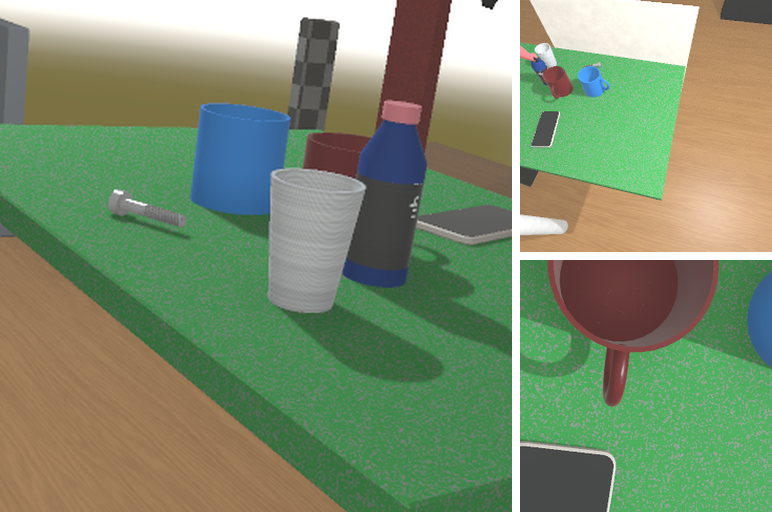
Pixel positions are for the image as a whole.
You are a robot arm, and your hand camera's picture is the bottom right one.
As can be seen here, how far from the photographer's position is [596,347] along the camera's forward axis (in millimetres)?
340

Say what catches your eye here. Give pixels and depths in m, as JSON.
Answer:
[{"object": "mug", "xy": [632, 270], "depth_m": 0.333}]

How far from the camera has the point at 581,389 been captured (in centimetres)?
34.3

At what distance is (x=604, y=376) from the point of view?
1.031 ft

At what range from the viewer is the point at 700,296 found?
0.268 meters

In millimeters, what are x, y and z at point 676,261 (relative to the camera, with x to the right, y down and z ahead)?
(22, -89, 331)

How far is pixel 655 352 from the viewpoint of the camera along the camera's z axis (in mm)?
347

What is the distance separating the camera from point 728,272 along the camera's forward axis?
0.348 meters

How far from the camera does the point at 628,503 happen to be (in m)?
0.359

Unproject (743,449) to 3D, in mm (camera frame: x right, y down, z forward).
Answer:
(77, 50, 367)

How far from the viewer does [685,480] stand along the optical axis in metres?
0.363
